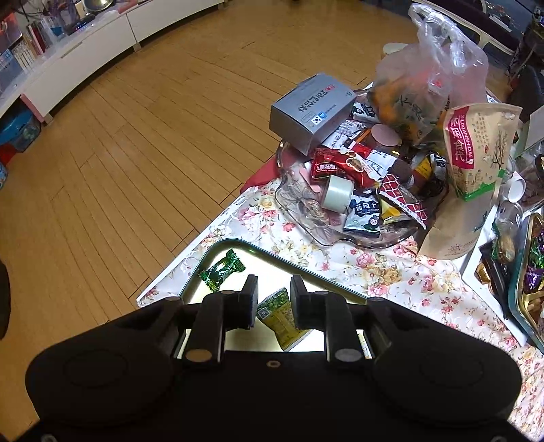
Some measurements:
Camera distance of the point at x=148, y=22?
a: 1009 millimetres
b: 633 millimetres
a
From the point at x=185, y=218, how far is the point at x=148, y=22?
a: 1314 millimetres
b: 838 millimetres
a
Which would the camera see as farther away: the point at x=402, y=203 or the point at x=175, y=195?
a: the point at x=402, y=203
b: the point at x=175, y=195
b
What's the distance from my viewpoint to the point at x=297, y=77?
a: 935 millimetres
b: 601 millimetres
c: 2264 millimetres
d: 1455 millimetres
a
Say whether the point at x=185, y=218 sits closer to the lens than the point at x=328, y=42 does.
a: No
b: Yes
b
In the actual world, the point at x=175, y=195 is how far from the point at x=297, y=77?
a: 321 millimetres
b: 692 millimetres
b
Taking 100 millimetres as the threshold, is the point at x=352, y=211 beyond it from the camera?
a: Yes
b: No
a
